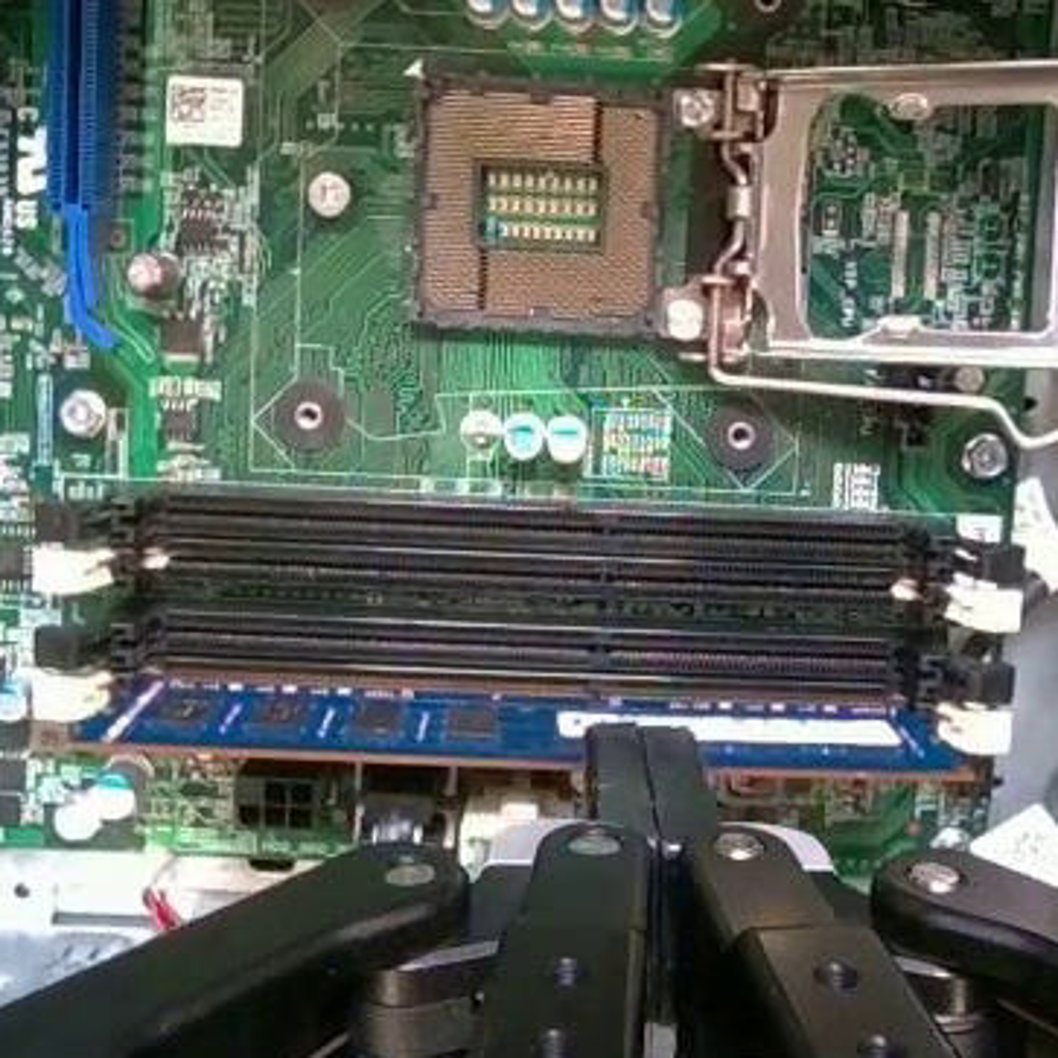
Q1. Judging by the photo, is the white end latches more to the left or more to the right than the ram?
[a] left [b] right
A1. b

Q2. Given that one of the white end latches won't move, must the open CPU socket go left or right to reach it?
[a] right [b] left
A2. a

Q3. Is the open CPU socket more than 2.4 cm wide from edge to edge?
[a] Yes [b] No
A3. a

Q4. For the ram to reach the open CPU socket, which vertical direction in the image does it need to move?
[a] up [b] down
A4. a

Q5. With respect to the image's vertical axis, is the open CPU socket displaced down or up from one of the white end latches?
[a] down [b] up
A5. b

